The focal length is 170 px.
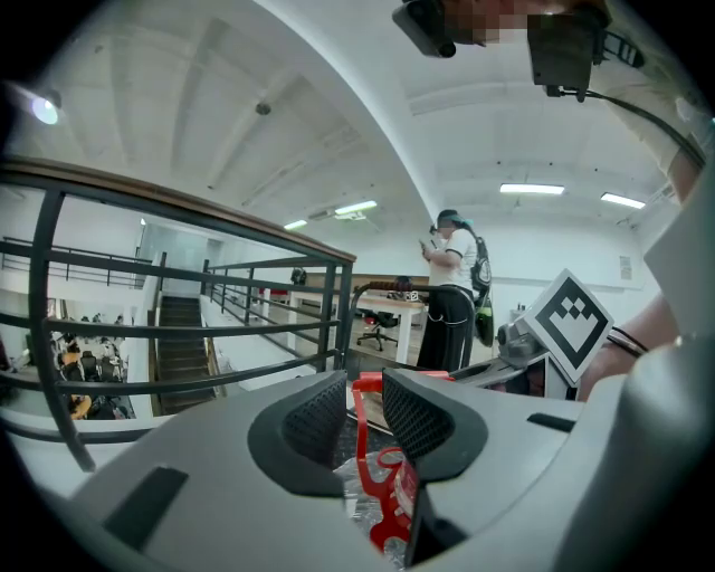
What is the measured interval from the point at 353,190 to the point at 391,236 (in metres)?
1.70

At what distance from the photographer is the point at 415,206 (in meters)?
2.30

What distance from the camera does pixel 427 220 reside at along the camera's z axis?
8.862ft

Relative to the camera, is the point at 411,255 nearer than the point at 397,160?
No

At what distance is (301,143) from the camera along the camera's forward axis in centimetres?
258.5

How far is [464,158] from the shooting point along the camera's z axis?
246.5 centimetres

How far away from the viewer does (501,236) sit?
340.7 centimetres

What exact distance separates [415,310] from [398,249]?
12.921 feet

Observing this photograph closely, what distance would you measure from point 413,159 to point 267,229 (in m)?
2.15

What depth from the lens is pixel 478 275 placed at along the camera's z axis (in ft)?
3.51

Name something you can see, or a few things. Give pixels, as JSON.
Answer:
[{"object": "person", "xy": [451, 296]}, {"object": "metal railing", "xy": [169, 324]}, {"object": "handle", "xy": [361, 430]}]

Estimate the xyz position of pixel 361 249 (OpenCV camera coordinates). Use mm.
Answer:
(-97, -1192, 5365)

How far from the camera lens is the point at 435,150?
2.46m

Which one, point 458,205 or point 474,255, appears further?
point 458,205

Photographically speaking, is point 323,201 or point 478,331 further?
point 323,201

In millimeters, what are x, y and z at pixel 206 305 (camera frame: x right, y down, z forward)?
(-3844, 459, 3227)

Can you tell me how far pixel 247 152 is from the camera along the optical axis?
2708 millimetres

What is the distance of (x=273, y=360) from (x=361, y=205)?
3.59 meters
